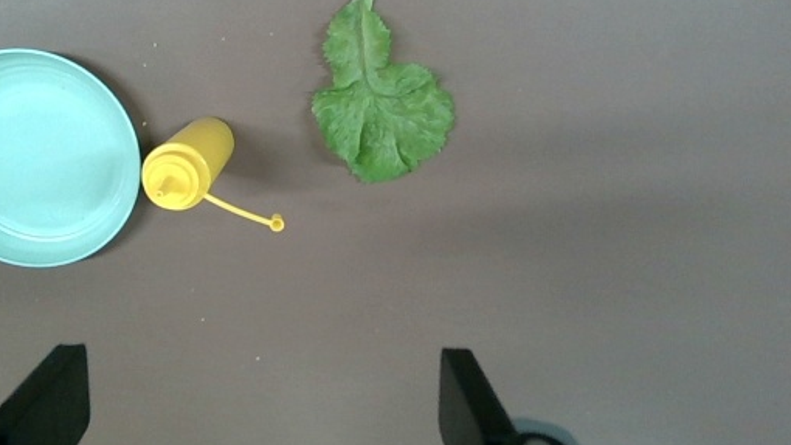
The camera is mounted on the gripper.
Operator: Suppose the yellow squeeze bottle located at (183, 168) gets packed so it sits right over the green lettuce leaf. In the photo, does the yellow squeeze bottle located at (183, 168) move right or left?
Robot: right
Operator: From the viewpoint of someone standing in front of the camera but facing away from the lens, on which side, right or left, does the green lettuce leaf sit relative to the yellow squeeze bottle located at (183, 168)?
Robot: right
